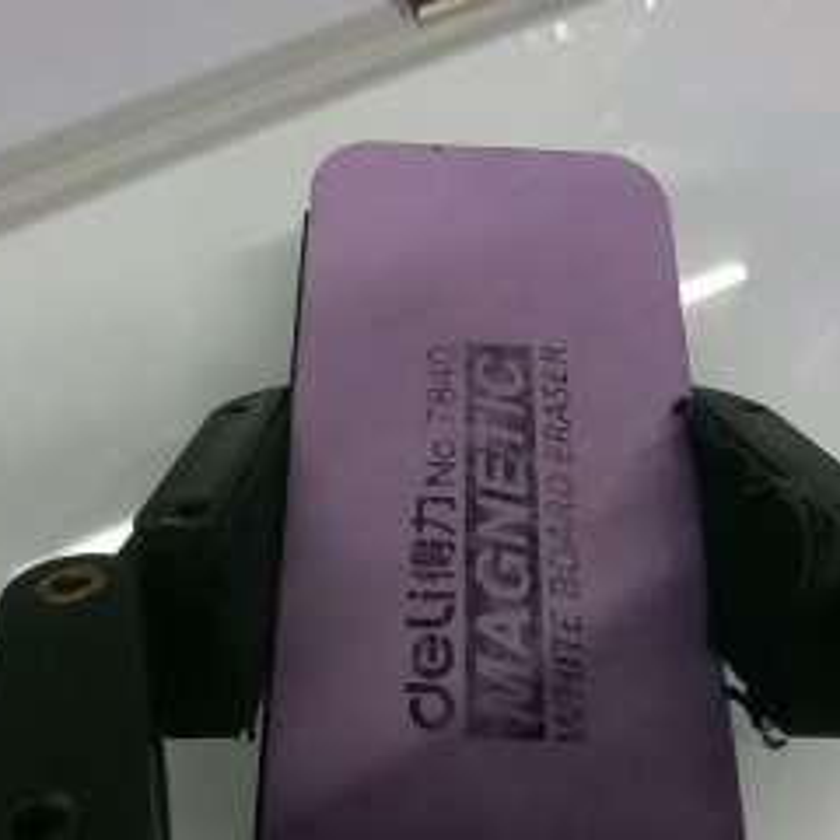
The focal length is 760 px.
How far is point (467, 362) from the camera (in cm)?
9.0
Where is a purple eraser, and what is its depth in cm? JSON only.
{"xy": [498, 708], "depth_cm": 7.6}
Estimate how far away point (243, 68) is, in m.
0.155
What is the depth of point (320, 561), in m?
0.081
